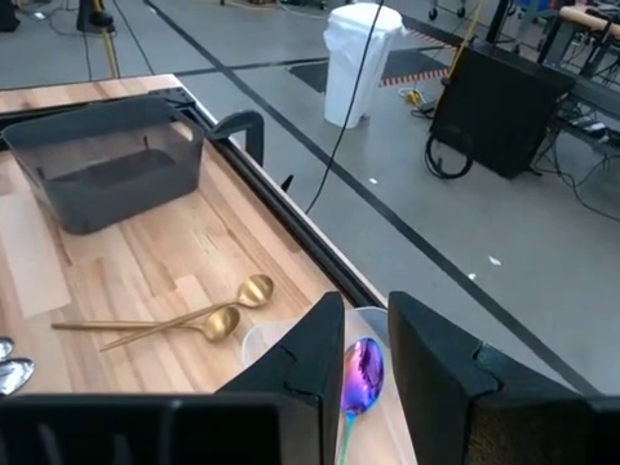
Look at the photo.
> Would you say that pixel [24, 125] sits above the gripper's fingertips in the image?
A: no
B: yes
B
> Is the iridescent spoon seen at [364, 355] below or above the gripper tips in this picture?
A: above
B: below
B
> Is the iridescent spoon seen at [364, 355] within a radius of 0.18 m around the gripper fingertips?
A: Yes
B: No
B
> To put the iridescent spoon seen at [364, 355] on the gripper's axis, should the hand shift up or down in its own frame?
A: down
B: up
A
